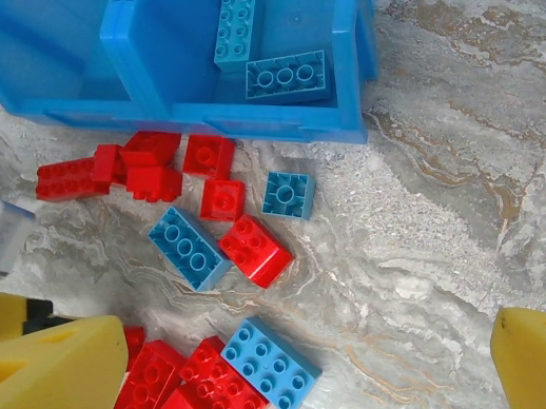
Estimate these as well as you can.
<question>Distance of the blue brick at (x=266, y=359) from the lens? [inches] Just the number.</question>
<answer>11.0</answer>
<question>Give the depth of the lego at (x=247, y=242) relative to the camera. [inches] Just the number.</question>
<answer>11.8</answer>
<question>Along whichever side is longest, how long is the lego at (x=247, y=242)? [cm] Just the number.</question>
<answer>4.8</answer>
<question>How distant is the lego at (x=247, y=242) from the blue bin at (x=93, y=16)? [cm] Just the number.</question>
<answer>29.0</answer>
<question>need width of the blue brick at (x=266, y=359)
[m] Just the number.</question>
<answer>0.036</answer>
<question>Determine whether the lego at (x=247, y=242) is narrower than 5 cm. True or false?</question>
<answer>True</answer>
